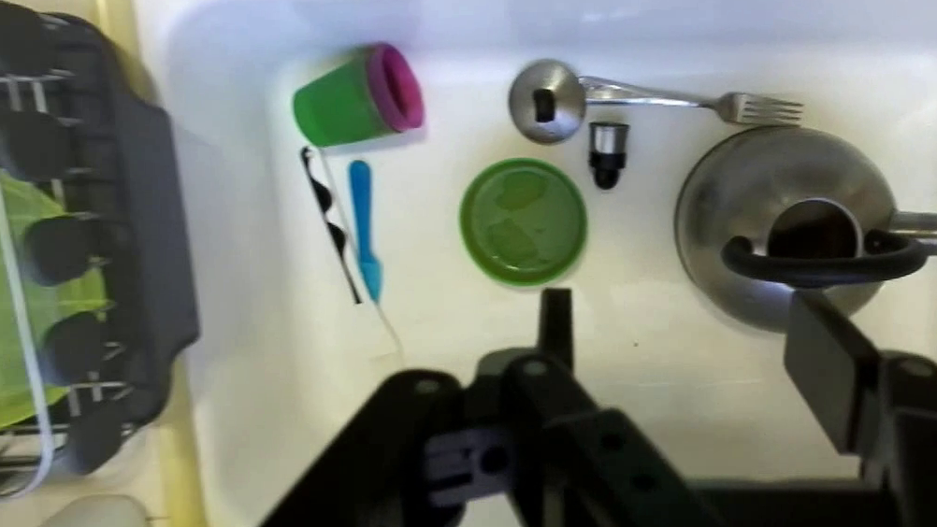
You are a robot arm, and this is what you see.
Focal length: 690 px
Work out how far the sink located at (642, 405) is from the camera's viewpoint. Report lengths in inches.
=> 27.6 inches or so.
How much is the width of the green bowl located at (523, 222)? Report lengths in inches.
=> Best guess: 4.7 inches.
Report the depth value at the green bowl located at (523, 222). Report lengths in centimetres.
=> Maybe 64.3 centimetres.
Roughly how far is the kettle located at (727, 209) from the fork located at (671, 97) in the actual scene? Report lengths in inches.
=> Looks like 5.0 inches.
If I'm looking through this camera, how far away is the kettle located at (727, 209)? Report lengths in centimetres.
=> Looks like 58.2 centimetres.
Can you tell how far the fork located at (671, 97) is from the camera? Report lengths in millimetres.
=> About 637 millimetres from the camera.
